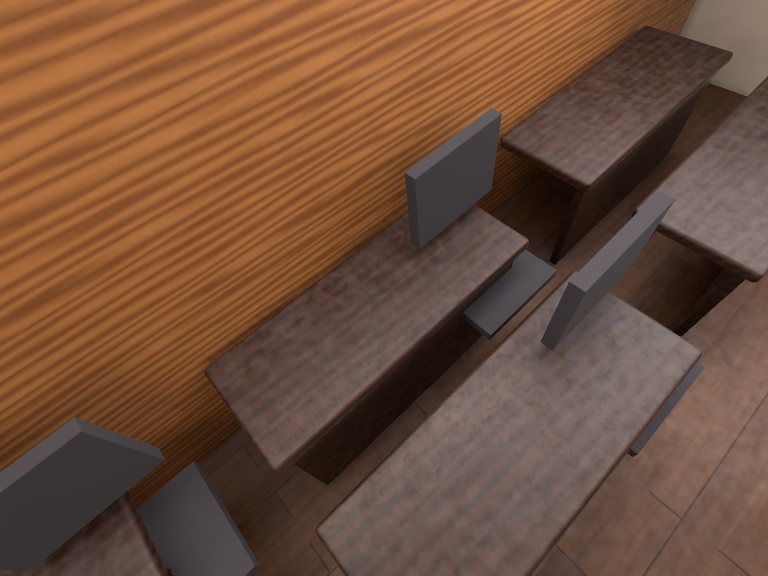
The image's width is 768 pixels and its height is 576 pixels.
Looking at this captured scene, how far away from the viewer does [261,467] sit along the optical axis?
200.7 centimetres

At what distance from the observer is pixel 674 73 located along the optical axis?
216.4 centimetres

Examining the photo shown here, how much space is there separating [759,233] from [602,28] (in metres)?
1.33

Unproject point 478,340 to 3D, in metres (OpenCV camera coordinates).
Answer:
(0.503, 0.279, 2.229)

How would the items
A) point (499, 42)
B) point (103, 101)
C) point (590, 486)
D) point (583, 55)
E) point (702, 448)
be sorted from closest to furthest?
1. point (103, 101)
2. point (590, 486)
3. point (499, 42)
4. point (702, 448)
5. point (583, 55)

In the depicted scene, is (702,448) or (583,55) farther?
(583,55)

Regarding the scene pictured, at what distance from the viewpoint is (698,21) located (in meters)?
2.93

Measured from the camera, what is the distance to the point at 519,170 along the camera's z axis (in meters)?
2.56

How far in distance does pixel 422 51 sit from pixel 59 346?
143.6 cm

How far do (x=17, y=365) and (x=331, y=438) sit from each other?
976mm

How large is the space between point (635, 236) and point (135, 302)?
4.747ft

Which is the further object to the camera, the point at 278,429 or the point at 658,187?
the point at 658,187

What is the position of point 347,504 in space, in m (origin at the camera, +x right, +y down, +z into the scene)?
(-0.110, 0.654, 1.265)

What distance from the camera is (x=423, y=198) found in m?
1.48

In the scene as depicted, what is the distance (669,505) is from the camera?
174.3 centimetres

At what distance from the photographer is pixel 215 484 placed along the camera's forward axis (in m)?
1.99

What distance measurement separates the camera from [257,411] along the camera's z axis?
4.761 ft

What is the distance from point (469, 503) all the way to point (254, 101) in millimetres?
1284

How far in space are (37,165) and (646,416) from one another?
5.668 feet

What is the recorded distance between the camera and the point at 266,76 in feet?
3.61

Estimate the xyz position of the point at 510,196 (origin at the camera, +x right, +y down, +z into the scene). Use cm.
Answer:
(81.5, -59.0, 270.0)

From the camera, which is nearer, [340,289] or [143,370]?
[143,370]

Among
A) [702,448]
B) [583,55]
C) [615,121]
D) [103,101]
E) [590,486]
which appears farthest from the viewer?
[583,55]
